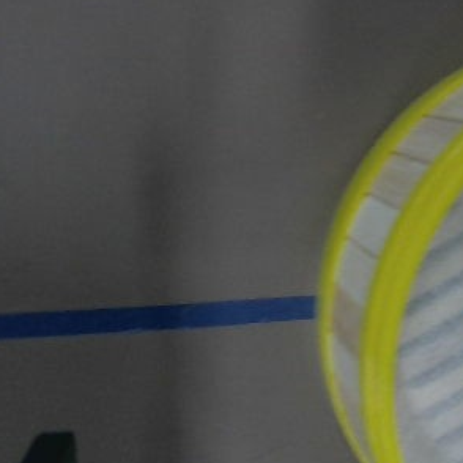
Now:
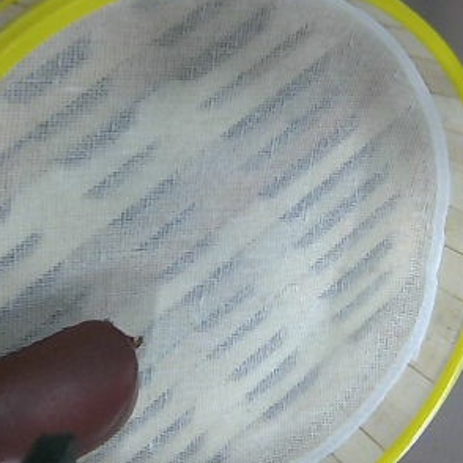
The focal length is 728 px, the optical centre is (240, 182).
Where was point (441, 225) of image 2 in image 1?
out of view
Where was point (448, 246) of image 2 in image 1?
out of view
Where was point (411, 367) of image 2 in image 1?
out of view
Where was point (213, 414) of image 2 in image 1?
out of view
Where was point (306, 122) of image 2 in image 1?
out of view
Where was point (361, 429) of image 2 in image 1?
out of view
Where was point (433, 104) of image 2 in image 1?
out of view
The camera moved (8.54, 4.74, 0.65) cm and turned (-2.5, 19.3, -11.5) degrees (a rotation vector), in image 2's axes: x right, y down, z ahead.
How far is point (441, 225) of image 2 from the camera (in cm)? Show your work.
Match in image 1: out of view, so can't triangulate
Estimated depth ~ 29.7 cm
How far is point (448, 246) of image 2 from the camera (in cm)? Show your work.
Match in image 1: out of view, so can't triangulate
Estimated depth ~ 29.6 cm
